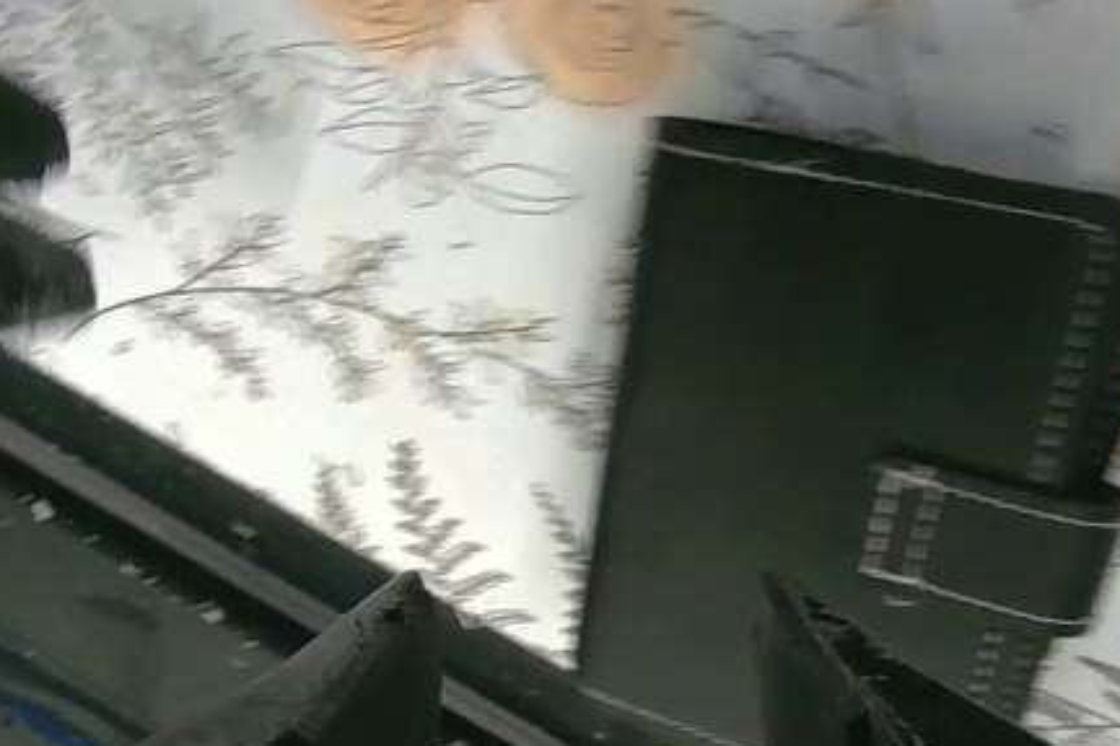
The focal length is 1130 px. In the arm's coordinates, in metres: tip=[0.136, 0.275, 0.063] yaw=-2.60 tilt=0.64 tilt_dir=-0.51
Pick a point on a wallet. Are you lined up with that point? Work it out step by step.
Wallet: pixel (893, 306)
Spot straight below the gripper: (682, 498)
Gap right in the picture ~ 0.031 m
Gap up in the picture ~ 0.034 m
Picture right, in the arm's axes = (cos(yaw), sin(yaw)) = (cos(-2.60), sin(-2.60)) = (-0.857, -0.516)
Picture up, in the arm's axes = (-sin(yaw), cos(yaw)) = (0.516, -0.857)
Move = gap right * picture right + gap up * picture up = 0.031 * (-0.857, -0.516) + 0.034 * (0.516, -0.857) = (-0.009, -0.045) m
Target = tip + move = (0.136, 0.275) + (-0.009, -0.045) = (0.127, 0.230) m
Length of the move = sqrt((-0.009)**2 + (-0.045)**2) = 0.046 m
Lined up (within 0.02 m)? 0.046 >= 0.02, so no
